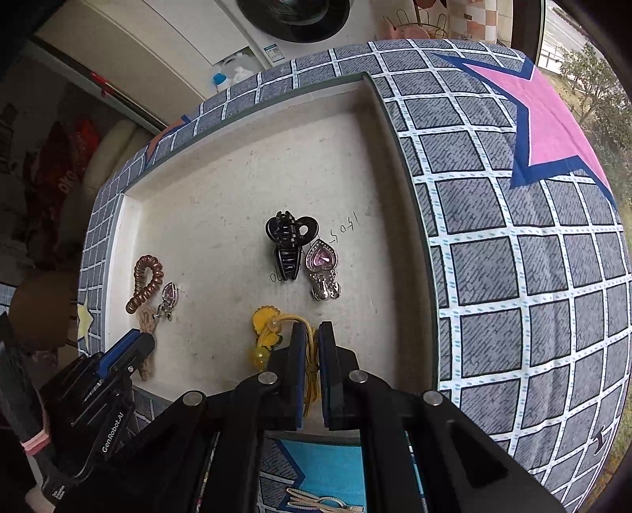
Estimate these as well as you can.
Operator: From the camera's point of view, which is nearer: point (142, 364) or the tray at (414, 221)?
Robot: the tray at (414, 221)
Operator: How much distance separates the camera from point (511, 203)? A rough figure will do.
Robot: 10 centimetres
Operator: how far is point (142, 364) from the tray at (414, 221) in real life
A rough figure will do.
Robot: 24 centimetres
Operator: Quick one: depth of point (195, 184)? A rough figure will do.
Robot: 20 centimetres
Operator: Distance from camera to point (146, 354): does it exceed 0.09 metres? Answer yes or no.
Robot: yes
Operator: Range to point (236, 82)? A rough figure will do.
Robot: 86 centimetres
